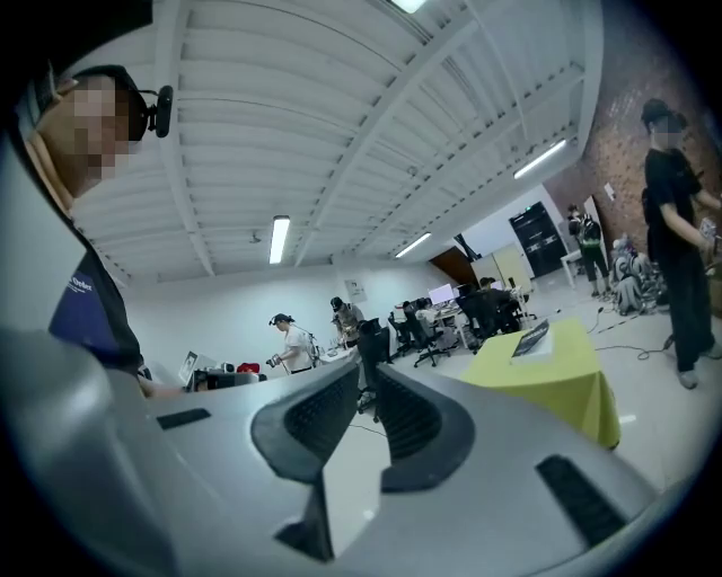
[request] At what distance from the camera does point x=482, y=213 appear?
[reply] I'd estimate 3.61 meters.
[request] How far away does point x=291, y=294 sit from the point where this was shot?
[reply] Point x=291, y=294 sits about 3.50 meters away.
[request] Please give distance of point x=329, y=254 from point x=482, y=213.
[reply] Around 4.01 meters, point to point.
[request] How far is point x=491, y=243 from where the picture was taken?
[reply] It's roughly 6.01 meters from the lens.
[request] In terms of distance to the camera, which is greater: point x=240, y=353 or point x=401, y=250?
[reply] That's point x=401, y=250.
[request] Point x=240, y=353 and point x=491, y=243: distance?
[reply] Approximately 8.83 meters.
[request] Estimate depth: point x=258, y=343.
[reply] I'd say 2.87 meters.
